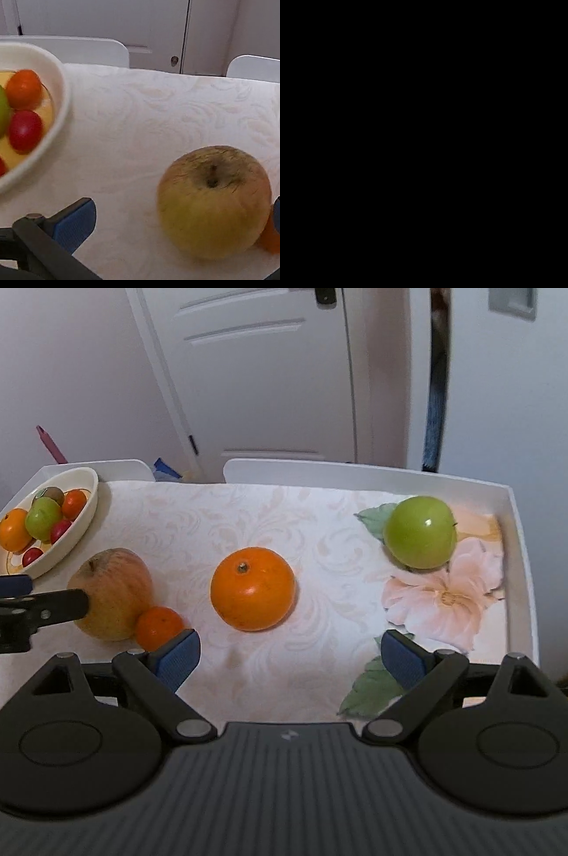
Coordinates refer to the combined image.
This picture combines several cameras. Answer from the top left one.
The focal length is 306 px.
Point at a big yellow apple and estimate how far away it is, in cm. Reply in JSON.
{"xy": [213, 201], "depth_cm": 16.0}
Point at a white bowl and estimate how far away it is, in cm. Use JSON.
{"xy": [58, 111], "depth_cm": 24.1}
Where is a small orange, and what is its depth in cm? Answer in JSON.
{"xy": [270, 239], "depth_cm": 18.7}
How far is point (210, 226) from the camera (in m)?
0.157
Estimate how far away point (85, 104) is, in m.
0.275
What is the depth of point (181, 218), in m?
0.162
